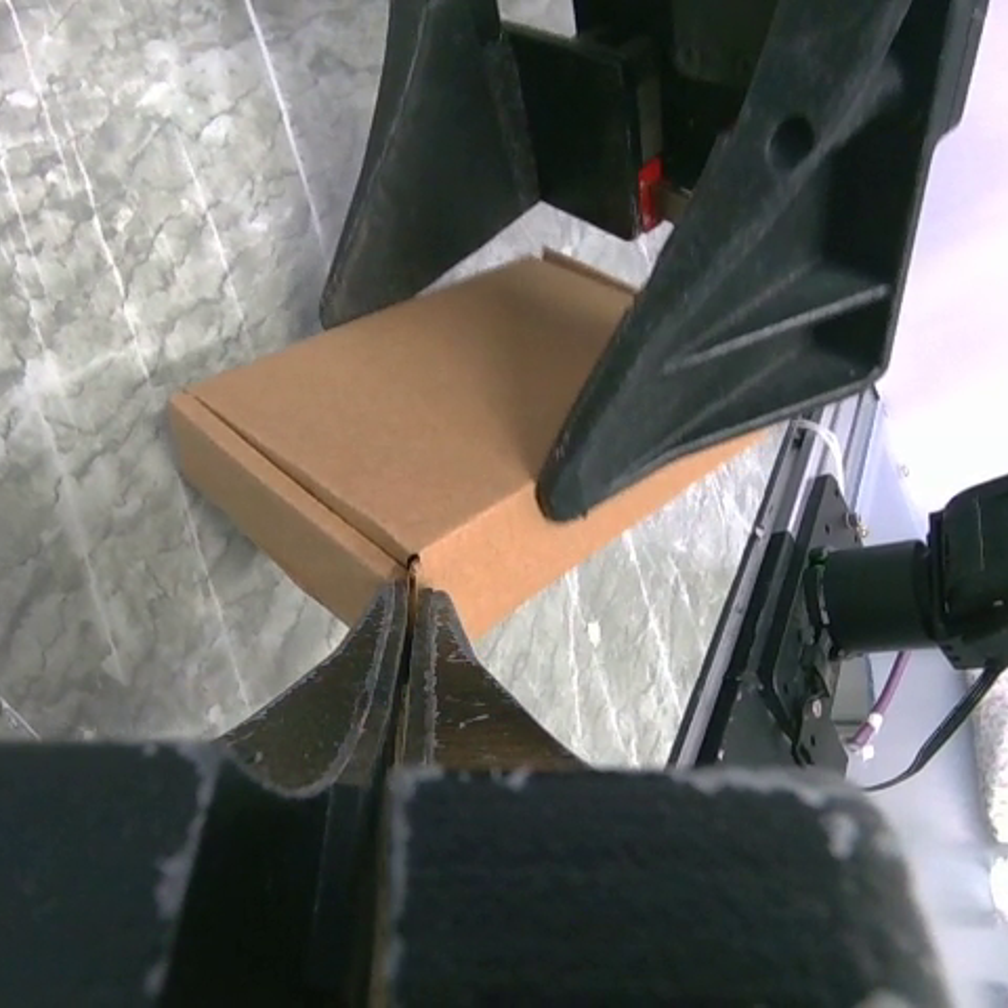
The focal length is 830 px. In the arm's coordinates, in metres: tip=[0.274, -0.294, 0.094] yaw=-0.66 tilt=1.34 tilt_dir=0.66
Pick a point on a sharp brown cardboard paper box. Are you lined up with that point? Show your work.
Sharp brown cardboard paper box: pixel (385, 442)
Going straight down, the gripper lands at: (192, 657)
Offset right in the picture ≈ 0.002 m
Offset up in the picture ≈ 0.037 m
Picture right, in the arm's axes = (cos(yaw), sin(yaw)) = (cos(-0.66), sin(-0.66)) = (0.790, -0.613)
Picture up, in the arm's axes = (-sin(yaw), cos(yaw)) = (0.613, 0.790)
Move = offset right × picture right + offset up × picture up = 0.002 × (0.790, -0.613) + 0.037 × (0.613, 0.790) = (0.024, 0.028) m
Goal = tip + move = (0.274, -0.294) + (0.024, 0.028) = (0.298, -0.266) m
Distance to move = √(0.024² + 0.028²) = 0.037 m
Lined up (within 0.02 m)? 0.037 ≥ 0.02, so no
